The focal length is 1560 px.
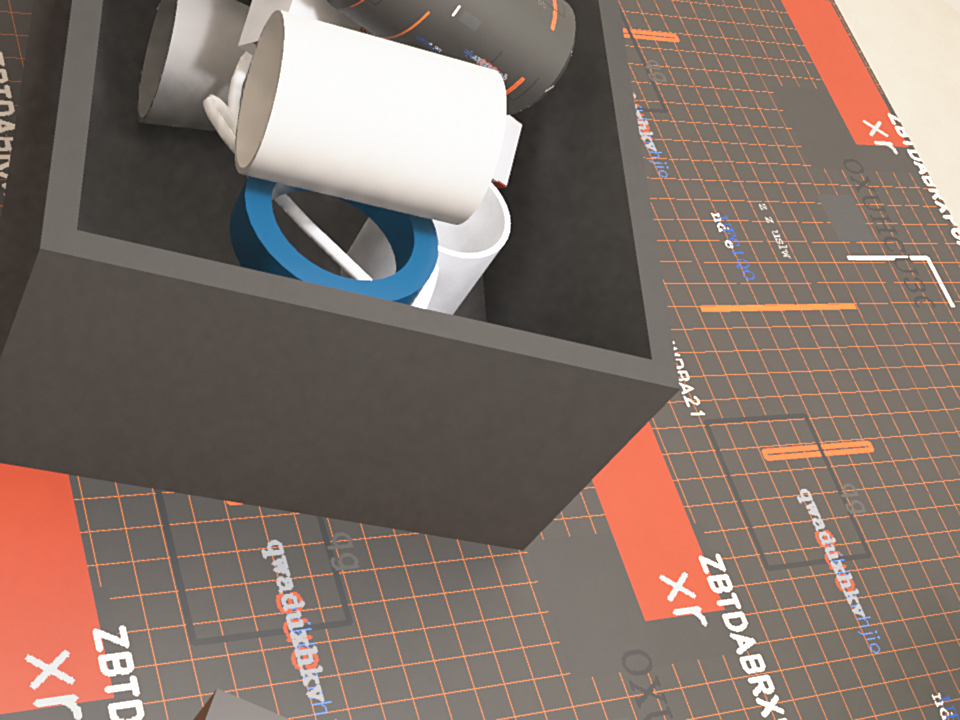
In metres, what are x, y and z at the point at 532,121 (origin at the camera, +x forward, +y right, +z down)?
(0.940, 0.032, -0.143)

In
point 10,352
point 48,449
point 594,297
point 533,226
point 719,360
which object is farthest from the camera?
point 719,360

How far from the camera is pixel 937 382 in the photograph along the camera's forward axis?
110.2 cm

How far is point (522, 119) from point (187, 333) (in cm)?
34.2

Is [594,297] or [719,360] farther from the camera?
[719,360]

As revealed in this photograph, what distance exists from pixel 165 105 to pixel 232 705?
0.388 metres

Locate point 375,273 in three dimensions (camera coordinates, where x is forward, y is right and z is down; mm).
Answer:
(880, -59, -49)

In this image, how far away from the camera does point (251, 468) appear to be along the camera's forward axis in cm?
77.7

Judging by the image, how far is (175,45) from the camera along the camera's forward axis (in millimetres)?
853

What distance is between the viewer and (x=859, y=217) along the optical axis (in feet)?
3.841

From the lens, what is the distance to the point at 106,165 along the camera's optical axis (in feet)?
2.904

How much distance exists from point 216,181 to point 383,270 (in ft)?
0.395

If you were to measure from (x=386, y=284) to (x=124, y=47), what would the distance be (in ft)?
0.948

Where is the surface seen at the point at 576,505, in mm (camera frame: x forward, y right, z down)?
(899, 56, 84)

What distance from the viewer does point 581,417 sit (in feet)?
2.481

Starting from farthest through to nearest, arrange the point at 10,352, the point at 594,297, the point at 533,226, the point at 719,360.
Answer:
1. the point at 719,360
2. the point at 533,226
3. the point at 594,297
4. the point at 10,352

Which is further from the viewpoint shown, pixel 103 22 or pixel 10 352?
pixel 103 22

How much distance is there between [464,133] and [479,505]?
0.201 meters

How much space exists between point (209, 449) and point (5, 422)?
96 mm

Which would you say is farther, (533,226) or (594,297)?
(533,226)

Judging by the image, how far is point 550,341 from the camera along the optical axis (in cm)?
72.1

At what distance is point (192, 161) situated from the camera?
914mm

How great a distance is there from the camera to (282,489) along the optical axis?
795 mm
